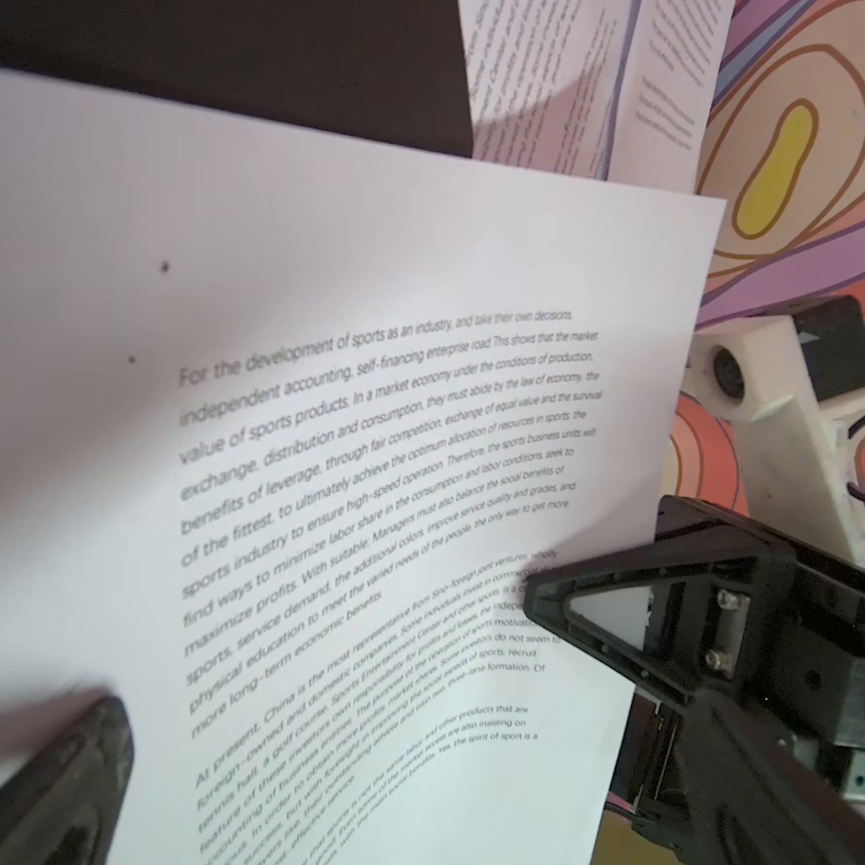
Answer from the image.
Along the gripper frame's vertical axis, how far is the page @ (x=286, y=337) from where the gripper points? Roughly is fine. up 5cm
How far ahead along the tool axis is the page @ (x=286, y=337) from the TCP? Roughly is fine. 4cm
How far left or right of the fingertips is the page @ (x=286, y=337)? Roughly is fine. left 2cm
